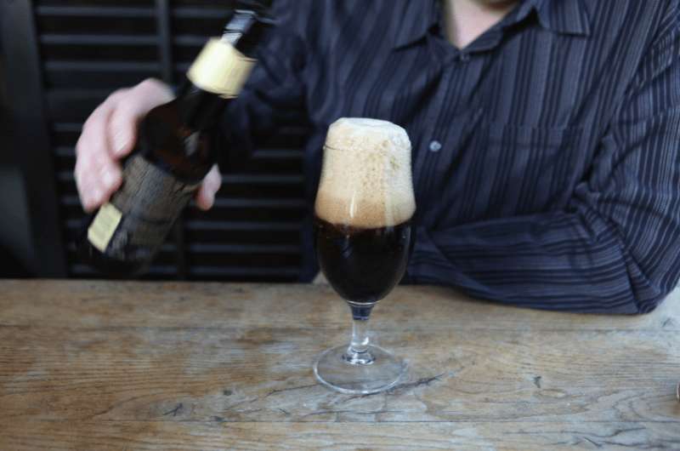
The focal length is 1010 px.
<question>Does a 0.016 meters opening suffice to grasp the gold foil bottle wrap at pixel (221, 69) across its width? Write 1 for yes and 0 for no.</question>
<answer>0</answer>
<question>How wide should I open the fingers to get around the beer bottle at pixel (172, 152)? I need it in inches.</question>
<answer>about 2.2 inches</answer>
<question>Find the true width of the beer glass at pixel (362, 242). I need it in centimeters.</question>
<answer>about 6.7 centimeters</answer>
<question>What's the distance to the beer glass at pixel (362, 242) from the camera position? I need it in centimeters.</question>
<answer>about 70.9 centimeters</answer>
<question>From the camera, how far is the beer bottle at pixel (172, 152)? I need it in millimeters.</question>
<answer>about 751 millimeters</answer>
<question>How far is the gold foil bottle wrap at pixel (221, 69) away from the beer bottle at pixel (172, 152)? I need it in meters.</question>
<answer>about 0.080 meters</answer>
